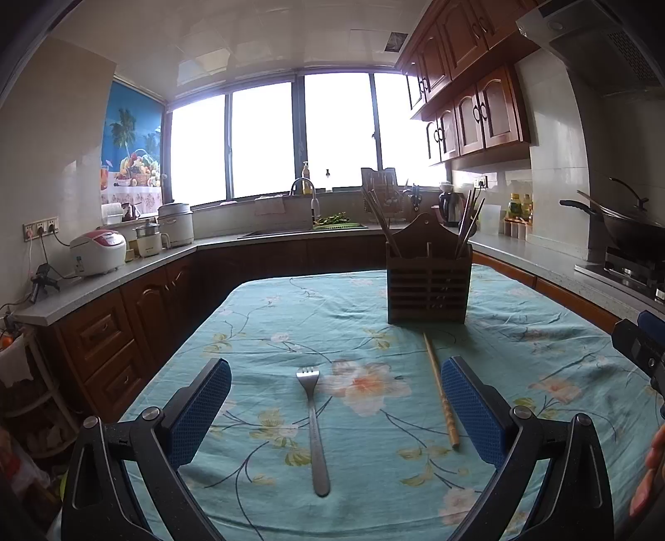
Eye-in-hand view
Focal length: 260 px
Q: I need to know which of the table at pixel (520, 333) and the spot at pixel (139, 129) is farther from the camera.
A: The spot at pixel (139, 129)
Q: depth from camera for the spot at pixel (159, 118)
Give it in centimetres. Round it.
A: 148 cm
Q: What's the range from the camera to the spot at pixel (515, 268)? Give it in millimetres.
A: 660 mm
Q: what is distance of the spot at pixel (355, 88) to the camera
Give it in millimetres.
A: 1706 mm
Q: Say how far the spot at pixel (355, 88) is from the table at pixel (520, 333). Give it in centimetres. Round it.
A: 218 cm
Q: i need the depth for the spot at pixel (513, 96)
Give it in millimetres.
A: 720 mm
